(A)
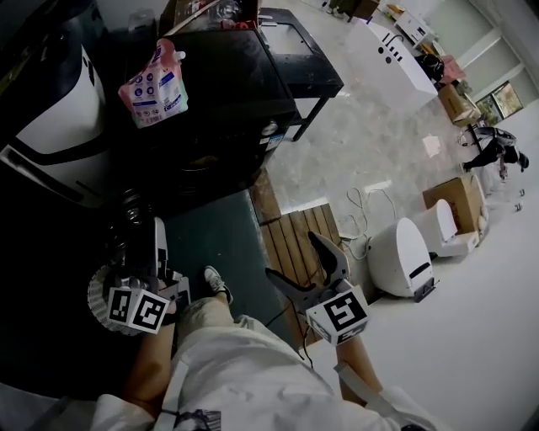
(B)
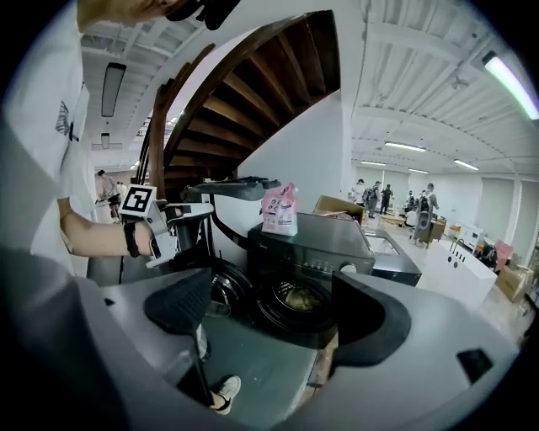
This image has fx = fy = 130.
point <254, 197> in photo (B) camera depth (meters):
0.90
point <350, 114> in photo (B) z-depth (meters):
1.61
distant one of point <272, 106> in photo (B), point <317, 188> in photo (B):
point <317, 188> in photo (B)
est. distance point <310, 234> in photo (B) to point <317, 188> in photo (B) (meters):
1.37
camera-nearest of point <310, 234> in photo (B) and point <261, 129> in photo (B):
point <310, 234> in photo (B)
